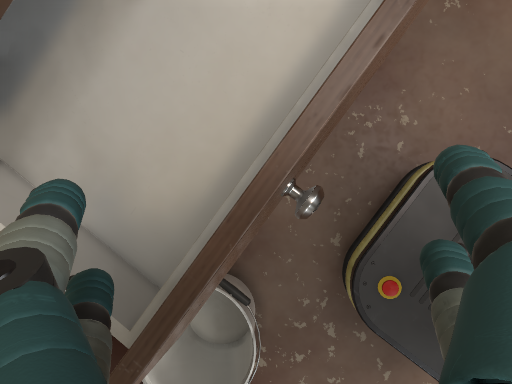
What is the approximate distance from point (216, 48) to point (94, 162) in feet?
0.59

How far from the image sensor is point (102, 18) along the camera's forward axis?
385 mm

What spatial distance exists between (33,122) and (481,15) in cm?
108.9

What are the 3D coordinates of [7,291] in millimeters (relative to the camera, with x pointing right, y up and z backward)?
(-44, -18, -63)

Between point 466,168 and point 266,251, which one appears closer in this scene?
point 466,168

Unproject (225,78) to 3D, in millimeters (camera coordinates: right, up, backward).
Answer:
(-32, 118, -367)

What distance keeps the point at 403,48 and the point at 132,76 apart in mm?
844

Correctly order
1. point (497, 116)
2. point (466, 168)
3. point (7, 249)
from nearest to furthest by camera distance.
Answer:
point (7, 249), point (466, 168), point (497, 116)

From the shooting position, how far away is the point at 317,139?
258 mm

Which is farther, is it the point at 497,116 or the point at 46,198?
the point at 497,116

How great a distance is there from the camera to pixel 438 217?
723mm

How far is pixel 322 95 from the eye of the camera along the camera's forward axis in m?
0.23

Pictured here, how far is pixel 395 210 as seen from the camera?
750 millimetres

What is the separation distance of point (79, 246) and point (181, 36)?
23.8 cm

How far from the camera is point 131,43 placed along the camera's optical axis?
38.1cm

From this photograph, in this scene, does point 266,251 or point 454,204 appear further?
point 266,251

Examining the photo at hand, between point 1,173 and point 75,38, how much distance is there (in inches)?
6.51

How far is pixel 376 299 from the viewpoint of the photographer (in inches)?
29.03

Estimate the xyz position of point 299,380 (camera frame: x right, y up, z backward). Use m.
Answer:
(0.123, -0.531, -0.998)

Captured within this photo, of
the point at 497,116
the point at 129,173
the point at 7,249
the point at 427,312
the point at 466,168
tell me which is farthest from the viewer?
the point at 497,116

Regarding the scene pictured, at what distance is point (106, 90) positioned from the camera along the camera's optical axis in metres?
0.38

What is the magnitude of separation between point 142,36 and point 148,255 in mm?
234

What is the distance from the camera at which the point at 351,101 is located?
330mm
